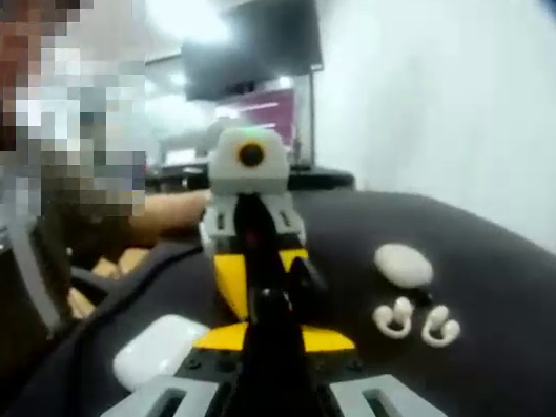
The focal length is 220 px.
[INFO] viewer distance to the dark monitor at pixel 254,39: 0.607 m.
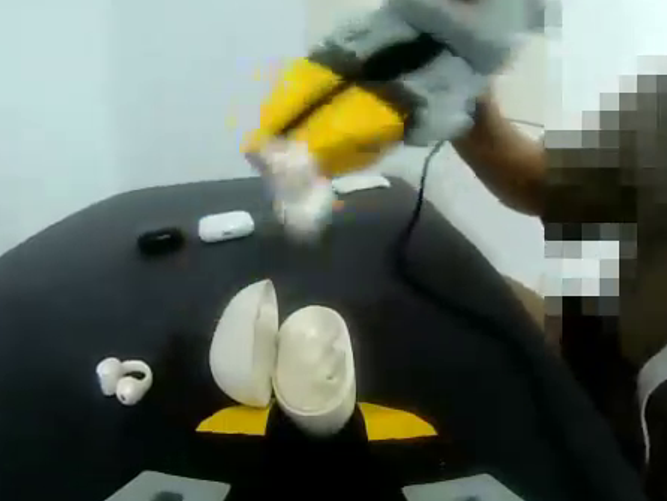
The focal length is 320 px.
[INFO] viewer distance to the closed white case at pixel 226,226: 0.312 m.
